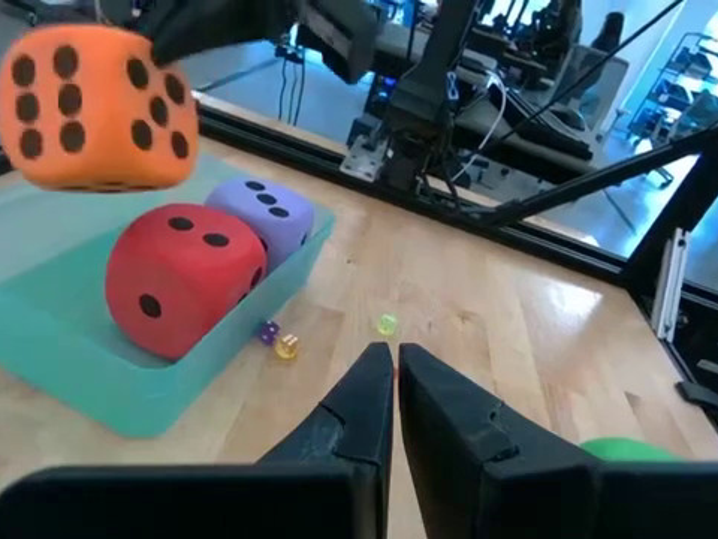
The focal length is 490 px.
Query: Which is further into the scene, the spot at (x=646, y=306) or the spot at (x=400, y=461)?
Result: the spot at (x=646, y=306)
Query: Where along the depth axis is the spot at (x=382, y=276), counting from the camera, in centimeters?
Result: approx. 50.9 cm
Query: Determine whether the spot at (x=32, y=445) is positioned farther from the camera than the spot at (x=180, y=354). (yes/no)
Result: no
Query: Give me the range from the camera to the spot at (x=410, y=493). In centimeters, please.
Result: approx. 30.1 cm
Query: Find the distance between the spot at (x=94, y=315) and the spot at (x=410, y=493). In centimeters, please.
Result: approx. 24.8 cm
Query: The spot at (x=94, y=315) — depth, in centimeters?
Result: approx. 33.9 cm
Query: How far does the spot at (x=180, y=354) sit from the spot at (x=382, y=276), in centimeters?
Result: approx. 24.9 cm
